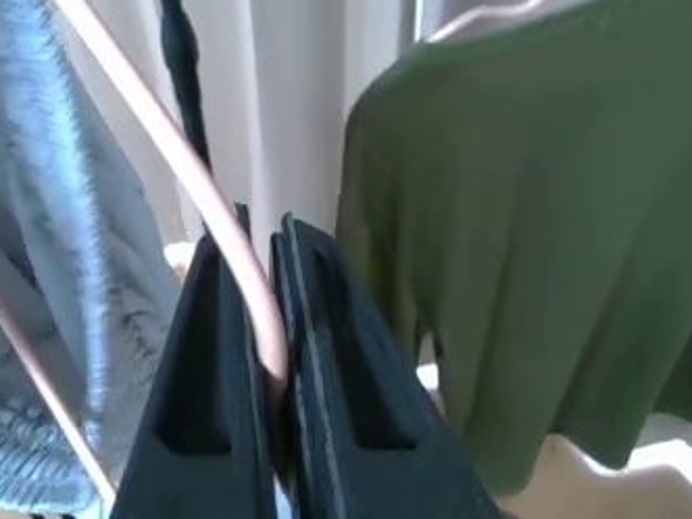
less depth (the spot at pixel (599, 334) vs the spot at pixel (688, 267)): the spot at pixel (688, 267)
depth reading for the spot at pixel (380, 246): 52 centimeters
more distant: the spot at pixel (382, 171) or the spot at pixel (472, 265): the spot at pixel (472, 265)
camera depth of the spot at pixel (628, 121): 45 centimeters
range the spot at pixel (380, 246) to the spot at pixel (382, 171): 7 centimeters
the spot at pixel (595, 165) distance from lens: 47 centimeters
